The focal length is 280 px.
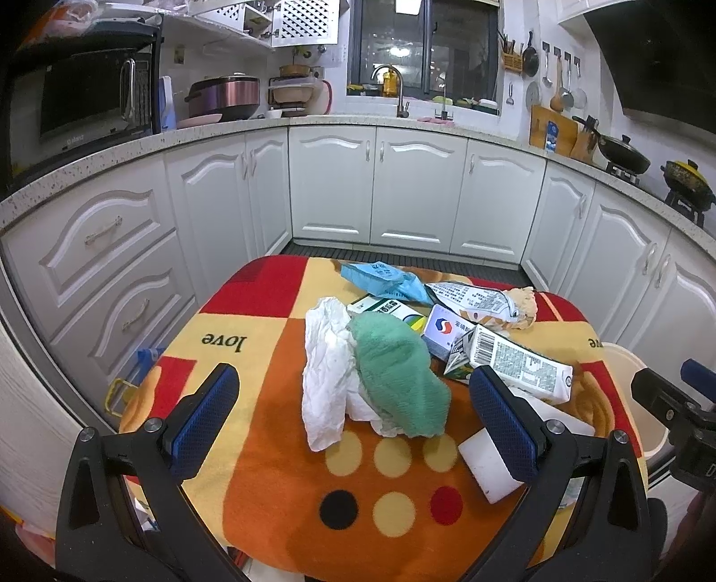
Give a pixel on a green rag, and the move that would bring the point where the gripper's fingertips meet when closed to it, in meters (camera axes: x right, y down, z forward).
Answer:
(398, 374), offset (0.035, 0.029, 0.078)

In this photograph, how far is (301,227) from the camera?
1560mm

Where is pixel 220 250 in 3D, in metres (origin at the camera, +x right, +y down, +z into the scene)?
(-0.459, -0.145, 0.865)

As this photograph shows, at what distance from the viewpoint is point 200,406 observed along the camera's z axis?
7.6 cm

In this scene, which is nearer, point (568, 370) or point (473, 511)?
point (473, 511)

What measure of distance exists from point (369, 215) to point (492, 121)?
1.143 m

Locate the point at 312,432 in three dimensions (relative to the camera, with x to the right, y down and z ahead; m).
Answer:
(-0.031, 0.105, 0.187)

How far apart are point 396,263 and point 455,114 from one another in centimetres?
112.5

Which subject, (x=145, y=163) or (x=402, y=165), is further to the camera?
(x=402, y=165)

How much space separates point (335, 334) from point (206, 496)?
18.4 centimetres

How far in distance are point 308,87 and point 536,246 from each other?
1675mm

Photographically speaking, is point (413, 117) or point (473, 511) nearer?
point (473, 511)

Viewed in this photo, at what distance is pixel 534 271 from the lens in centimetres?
127.5

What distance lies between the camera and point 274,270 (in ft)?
1.376

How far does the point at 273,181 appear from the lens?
1197 millimetres

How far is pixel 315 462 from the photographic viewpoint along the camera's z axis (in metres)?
0.187

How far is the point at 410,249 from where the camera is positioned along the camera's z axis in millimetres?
1533

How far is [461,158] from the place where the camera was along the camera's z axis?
1.194 m
